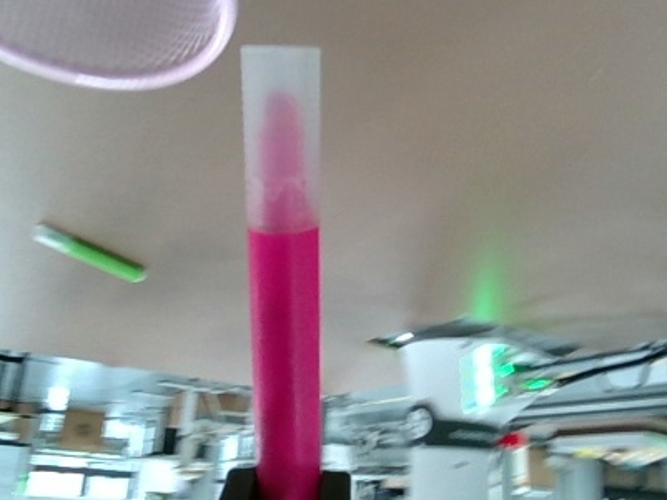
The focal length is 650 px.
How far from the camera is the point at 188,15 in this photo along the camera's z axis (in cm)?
19.6

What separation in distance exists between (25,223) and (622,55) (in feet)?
1.659

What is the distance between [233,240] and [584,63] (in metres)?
0.351

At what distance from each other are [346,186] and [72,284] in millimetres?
437

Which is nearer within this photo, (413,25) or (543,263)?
(413,25)

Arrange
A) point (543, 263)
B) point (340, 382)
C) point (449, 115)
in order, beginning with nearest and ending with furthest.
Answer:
1. point (449, 115)
2. point (543, 263)
3. point (340, 382)

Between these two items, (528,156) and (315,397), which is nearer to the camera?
(315,397)

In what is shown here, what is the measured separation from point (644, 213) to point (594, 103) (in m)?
0.161

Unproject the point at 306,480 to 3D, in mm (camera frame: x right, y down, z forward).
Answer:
(-6, 51, 138)

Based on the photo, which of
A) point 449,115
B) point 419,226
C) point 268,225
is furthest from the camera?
point 419,226

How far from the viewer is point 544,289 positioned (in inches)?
26.17

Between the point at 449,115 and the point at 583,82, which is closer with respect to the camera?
the point at 583,82

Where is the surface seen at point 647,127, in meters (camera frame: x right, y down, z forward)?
(0.183, -0.072, 0.376)

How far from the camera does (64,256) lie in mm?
664

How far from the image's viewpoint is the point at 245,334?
0.936 meters

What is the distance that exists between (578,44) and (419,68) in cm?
7.8

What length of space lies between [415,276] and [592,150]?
0.274 meters

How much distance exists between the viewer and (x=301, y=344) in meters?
0.130

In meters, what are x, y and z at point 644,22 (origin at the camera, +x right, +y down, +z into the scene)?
(0.143, -0.104, 0.297)

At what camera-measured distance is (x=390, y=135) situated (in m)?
0.405

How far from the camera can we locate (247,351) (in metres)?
1.050

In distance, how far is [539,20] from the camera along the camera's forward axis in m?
0.302

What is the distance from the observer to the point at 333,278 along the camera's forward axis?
674 mm
